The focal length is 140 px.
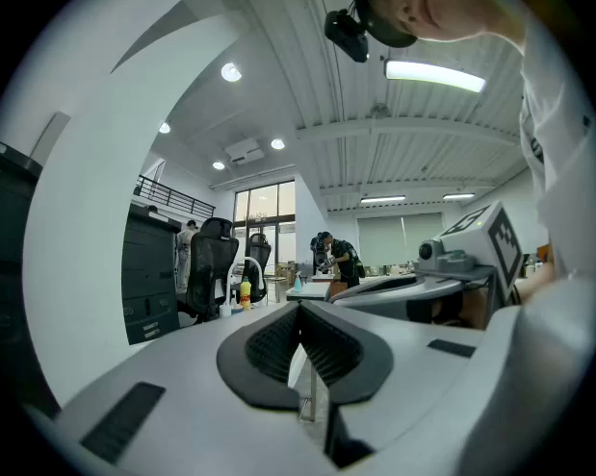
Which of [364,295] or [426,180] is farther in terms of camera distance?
[426,180]

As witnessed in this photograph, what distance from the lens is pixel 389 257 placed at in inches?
180.22

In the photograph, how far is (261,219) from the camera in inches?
228.26

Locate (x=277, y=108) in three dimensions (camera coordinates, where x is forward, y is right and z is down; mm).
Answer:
(1255, -225, -1430)

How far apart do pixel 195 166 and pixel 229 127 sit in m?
2.322

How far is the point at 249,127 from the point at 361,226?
4.854 m

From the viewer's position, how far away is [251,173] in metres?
5.230

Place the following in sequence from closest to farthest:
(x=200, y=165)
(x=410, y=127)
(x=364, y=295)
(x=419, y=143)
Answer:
(x=364, y=295), (x=410, y=127), (x=419, y=143), (x=200, y=165)

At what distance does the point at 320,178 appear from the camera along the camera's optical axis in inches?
120.18

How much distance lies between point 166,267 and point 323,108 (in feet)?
7.068

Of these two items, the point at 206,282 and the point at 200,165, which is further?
the point at 200,165

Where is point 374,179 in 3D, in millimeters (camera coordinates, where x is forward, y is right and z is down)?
(3028, 1791, -1379)

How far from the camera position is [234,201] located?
20.284ft

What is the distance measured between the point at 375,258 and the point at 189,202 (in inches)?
282.00

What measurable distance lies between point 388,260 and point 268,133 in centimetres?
573.0

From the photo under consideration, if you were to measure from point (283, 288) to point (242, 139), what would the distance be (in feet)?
14.985

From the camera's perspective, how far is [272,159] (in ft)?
16.223

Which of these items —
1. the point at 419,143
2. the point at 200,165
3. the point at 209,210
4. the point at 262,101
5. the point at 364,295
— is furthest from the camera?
the point at 209,210

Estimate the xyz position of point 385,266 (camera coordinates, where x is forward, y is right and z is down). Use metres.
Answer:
(4.580, 3.062, 1.029)

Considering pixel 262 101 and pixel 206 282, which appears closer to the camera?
pixel 206 282

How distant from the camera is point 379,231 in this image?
4758mm

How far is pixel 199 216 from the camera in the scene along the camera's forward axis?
514.9 cm

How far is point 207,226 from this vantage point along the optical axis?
3.335 ft
